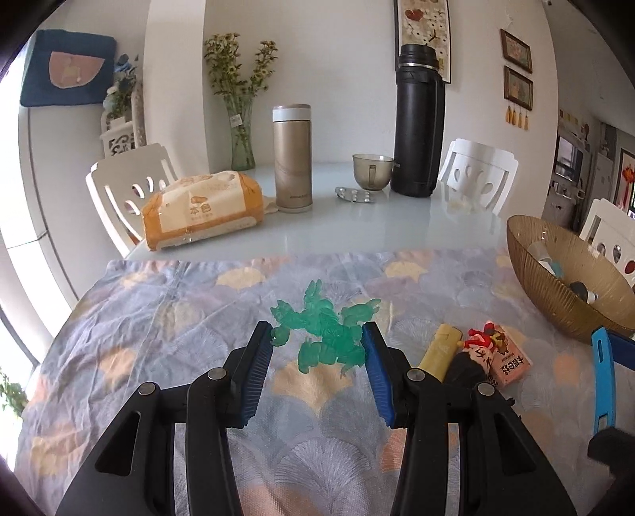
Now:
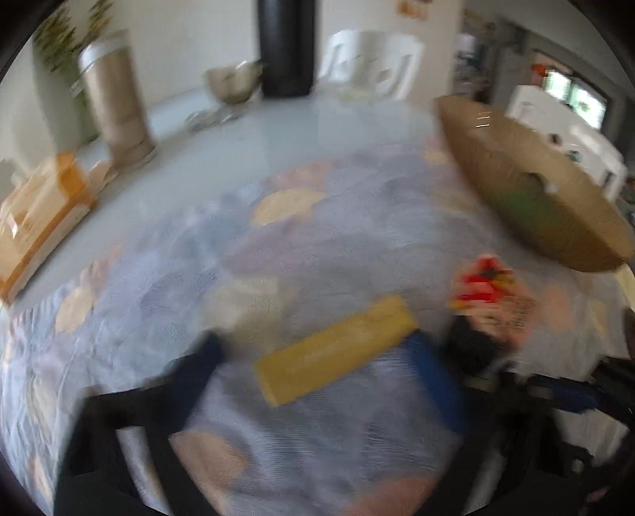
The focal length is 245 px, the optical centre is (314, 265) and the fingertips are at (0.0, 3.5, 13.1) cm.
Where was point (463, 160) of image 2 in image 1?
[516, 264]
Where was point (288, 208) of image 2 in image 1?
[405, 272]
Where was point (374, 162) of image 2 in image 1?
[462, 258]
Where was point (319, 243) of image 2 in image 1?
[418, 293]
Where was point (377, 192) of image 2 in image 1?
[459, 276]
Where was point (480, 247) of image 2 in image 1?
[516, 319]
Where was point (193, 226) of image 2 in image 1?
[346, 263]
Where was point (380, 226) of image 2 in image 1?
[455, 294]
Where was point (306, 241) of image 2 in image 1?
[411, 290]
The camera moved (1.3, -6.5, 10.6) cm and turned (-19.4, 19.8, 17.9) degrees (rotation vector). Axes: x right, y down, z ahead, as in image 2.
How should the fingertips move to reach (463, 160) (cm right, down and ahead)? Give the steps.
Same point in image 1: (516, 264)
Lens distortion: too large to triangulate
Estimated depth: about 14.6 cm
Right of the camera: about 11.2 cm
Down from the camera: about -7.9 cm
Offset = (right, down, depth) - fingertips = (11.2, -7.9, 14.6) - (0.0, 3.5, 13.1) = (11.2, -11.4, 1.5) cm
Between the fingers? no
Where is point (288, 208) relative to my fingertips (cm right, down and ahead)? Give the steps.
Same point in image 1: (405, 272)
Lens distortion: small
With the camera's turn undone = (405, 272) rotated by (19.4, -19.8, -17.9) degrees = (304, 174)
Shift in y = 174 - 208 = -34 px
Pixels from centre = 174 - 265 = -91 px
Depth = (focal length * move down - pixels from centre * move ahead) / shift = (245 * (-6.5) - (-91) * 10.6) / (-34) = (-1592.5 - (-964.6)) / (-34) = -627.9 / (-34) = 18.5 cm
Right of the camera = (x - centre x) * depth / focal length = (288 - 314) * 18.5 / 245 = -2.0 cm
Down from the camera = (y - centre y) * depth / focal length = (208 - 265) * 18.5 / 245 = -4.3 cm
Offset = (right, down, depth) - fingertips = (-2.0, -4.3, 18.5) - (0.0, 3.5, 13.1) = (-2.0, -7.8, 5.4) cm
Between the fingers? no
